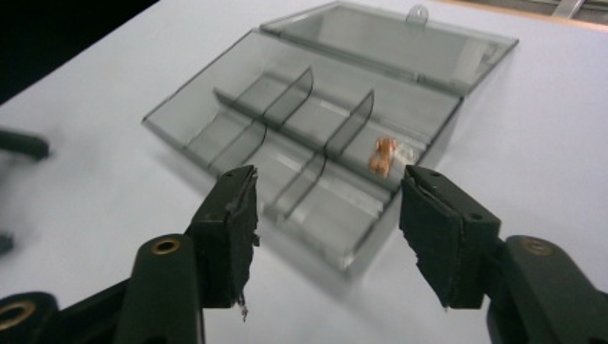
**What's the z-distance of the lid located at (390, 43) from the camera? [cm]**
29.0 centimetres

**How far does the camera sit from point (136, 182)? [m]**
0.258 metres

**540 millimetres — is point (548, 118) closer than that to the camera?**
Yes

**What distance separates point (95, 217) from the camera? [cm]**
24.6 centimetres

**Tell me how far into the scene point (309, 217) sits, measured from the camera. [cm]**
20.8 centimetres

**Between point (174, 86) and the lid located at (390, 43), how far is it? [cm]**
22.2 centimetres

